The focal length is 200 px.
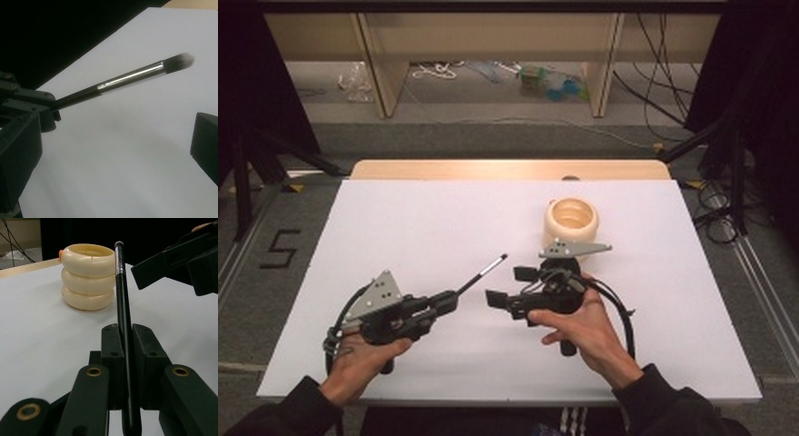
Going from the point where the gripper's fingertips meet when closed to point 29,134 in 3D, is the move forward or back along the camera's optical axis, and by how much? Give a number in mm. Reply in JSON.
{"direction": "back", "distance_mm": 27}

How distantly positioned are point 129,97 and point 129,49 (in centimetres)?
15.1

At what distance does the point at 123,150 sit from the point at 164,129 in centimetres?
5.9

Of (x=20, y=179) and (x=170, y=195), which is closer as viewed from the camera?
(x=20, y=179)

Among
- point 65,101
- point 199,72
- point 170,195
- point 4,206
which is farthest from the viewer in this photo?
point 199,72

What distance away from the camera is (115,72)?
38.7cm

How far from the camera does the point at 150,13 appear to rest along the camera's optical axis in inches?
20.17

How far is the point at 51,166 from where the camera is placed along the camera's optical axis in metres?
0.283

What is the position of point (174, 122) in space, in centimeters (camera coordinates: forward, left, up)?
(26.1, -8.4, -1.7)

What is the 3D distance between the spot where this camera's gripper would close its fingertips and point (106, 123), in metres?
0.190

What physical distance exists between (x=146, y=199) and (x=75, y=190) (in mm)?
89

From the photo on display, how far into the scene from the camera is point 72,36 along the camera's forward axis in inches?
37.17

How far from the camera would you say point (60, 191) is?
0.250 meters

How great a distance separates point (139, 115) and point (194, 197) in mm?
129

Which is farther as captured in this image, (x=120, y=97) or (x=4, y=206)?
(x=120, y=97)

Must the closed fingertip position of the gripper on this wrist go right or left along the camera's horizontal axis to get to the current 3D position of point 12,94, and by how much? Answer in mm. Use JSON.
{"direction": "left", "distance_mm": 93}

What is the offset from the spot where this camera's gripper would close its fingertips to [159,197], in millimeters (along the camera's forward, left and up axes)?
(92, -49, -82)

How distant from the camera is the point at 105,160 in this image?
0.258 m

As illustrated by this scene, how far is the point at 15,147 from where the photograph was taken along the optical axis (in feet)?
0.237

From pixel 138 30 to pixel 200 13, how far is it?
132 mm

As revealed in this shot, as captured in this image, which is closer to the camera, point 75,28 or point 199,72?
point 199,72

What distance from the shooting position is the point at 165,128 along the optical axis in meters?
0.259

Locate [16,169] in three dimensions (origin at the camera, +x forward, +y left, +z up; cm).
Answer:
(7.3, 3.5, -2.3)

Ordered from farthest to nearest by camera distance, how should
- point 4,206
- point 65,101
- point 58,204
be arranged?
point 58,204
point 65,101
point 4,206

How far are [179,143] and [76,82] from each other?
0.826 ft

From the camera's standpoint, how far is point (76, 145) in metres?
0.295

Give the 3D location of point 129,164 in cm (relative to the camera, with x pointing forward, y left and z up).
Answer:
(24.3, -2.5, -6.7)
